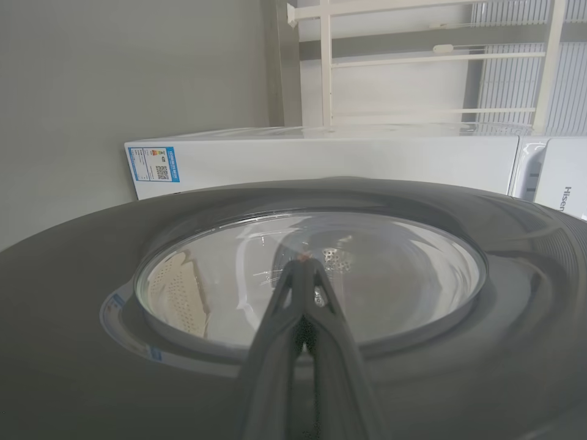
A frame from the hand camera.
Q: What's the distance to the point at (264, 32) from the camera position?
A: From the lens, the point at (264, 32) is about 48.2 inches away.
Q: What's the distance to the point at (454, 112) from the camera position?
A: From the lens, the point at (454, 112) is about 48.0 inches away.
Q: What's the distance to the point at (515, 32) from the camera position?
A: From the lens, the point at (515, 32) is about 42.9 inches away.
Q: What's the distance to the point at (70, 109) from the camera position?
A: From the lens, the point at (70, 109) is about 21.5 inches away.
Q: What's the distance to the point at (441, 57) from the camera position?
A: From the lens, the point at (441, 57) is about 46.4 inches away.
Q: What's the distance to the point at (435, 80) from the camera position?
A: From the lens, the point at (435, 80) is about 48.6 inches away.
